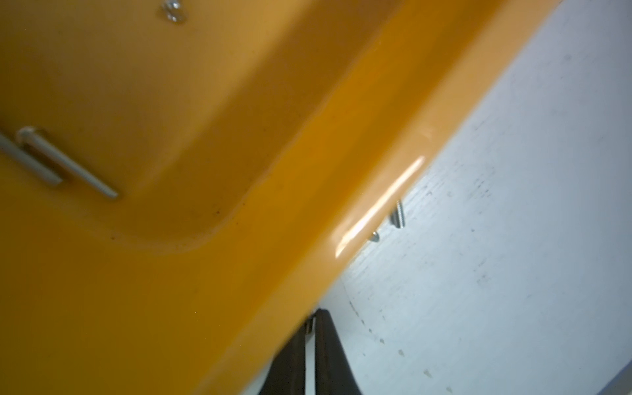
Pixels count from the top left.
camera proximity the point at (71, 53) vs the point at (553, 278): point at (71, 53)
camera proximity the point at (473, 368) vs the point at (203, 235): point at (203, 235)
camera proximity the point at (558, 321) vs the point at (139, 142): point at (139, 142)
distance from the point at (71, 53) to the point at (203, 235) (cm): 7.4
